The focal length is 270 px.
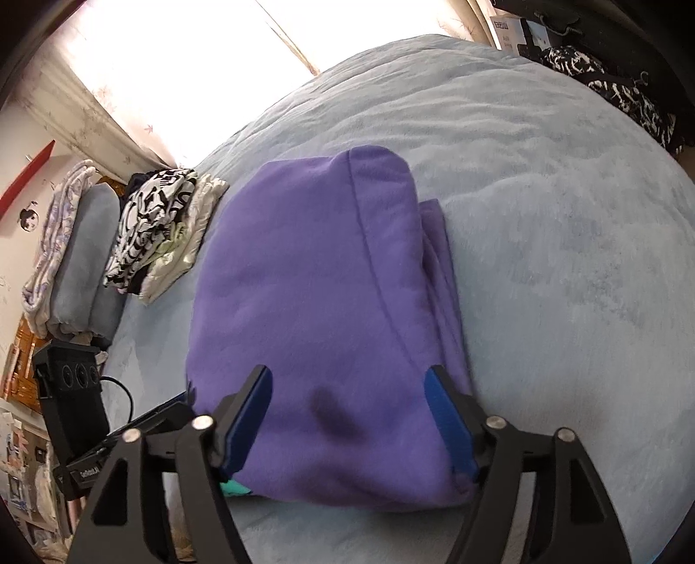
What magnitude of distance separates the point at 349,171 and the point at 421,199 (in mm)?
104

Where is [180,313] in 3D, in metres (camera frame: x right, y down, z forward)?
(-0.299, 0.025, 0.406)

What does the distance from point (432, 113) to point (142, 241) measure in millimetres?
586

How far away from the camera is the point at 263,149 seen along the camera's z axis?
593 millimetres

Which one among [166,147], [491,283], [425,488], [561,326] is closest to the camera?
[425,488]

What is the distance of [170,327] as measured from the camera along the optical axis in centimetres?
40.6

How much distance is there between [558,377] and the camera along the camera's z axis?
12.0 cm

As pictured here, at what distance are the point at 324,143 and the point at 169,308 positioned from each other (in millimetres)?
440

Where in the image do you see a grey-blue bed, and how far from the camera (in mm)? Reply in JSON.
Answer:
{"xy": [565, 243], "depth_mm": 152}

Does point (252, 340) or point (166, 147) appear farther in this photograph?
point (166, 147)

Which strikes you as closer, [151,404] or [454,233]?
[454,233]

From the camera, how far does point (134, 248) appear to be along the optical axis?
1.390 feet

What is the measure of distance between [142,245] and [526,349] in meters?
0.631

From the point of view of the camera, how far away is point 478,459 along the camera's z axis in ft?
0.202

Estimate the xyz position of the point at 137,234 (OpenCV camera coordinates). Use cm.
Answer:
(-43.9, -13.6, 41.1)

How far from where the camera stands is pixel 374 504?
0.383ft

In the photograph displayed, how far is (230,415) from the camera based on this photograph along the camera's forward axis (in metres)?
0.076

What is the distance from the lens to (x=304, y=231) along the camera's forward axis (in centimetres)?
18.1
